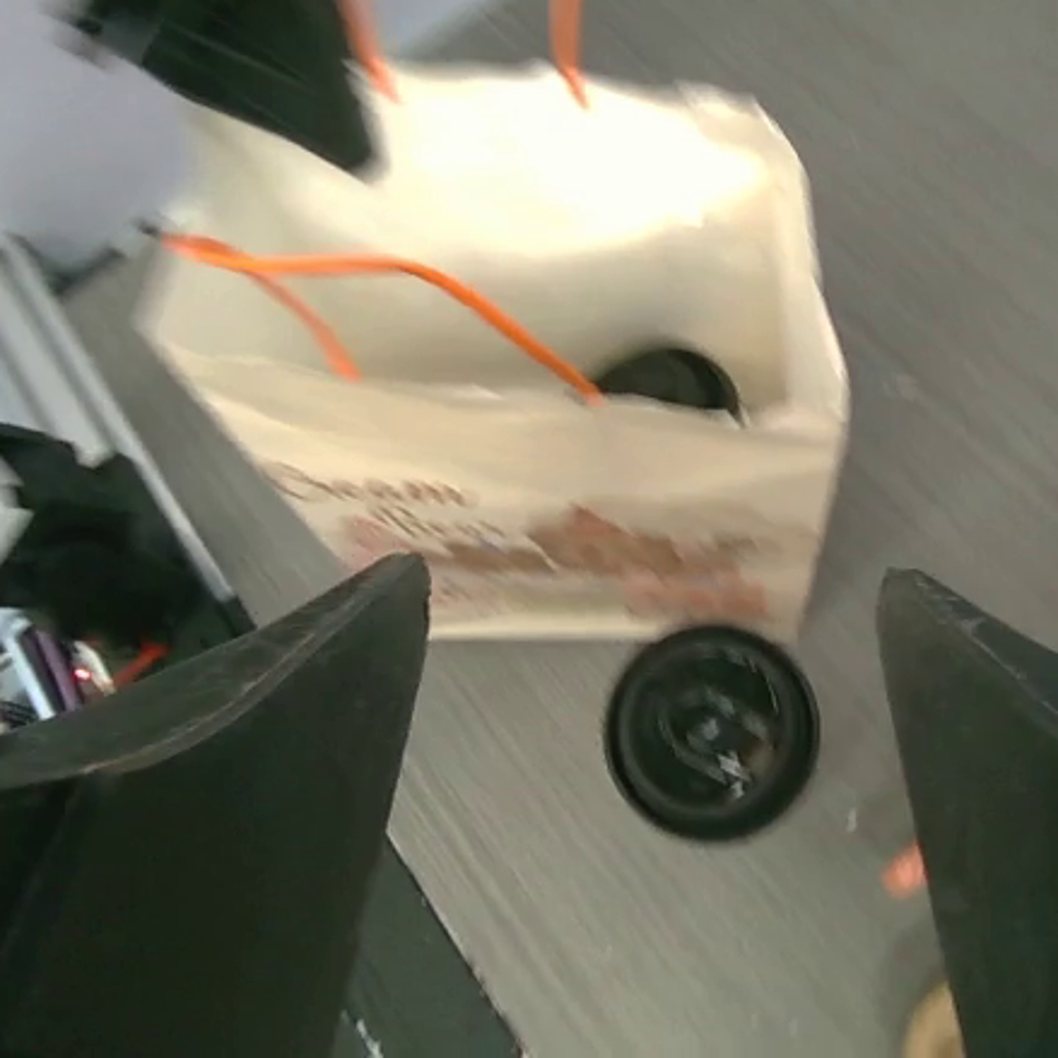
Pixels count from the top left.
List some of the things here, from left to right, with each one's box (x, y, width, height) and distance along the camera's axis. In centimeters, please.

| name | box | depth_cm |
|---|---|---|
| white gift bag | [142, 67, 706, 572] | 29.3 |
| black round lid | [595, 347, 145, 70] | 40.6 |
| black round lid | [605, 624, 214, 217] | 37.4 |

